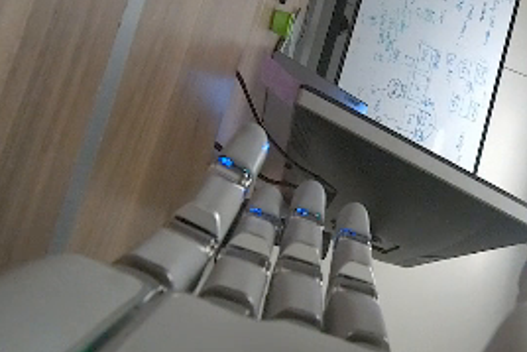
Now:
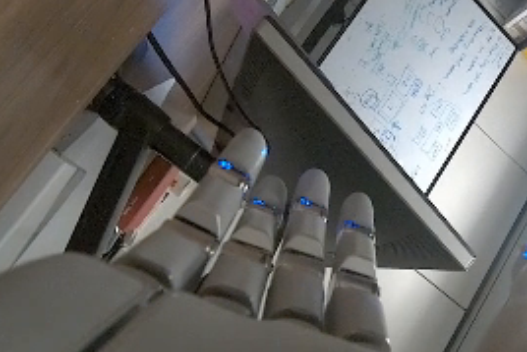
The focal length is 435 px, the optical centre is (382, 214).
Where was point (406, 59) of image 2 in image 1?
[417, 36]
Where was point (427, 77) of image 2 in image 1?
[443, 44]
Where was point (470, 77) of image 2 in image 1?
[486, 25]
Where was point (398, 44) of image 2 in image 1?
[405, 24]
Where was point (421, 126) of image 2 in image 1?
[453, 93]
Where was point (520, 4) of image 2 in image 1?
out of view
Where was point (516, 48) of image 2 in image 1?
out of view
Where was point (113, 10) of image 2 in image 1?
[190, 146]
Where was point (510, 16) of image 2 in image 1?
out of view
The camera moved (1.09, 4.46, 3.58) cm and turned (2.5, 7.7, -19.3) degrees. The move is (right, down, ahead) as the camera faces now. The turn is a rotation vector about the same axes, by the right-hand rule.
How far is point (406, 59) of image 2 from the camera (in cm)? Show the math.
Match in image 1: (417, 36)
Lens distortion: small, but non-square pixels can throw off triangulation
Estimated depth ≈ 221.0 cm
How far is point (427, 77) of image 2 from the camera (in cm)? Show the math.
Match in image 1: (443, 44)
Lens distortion: small, but non-square pixels can throw off triangulation
Estimated depth ≈ 225.6 cm
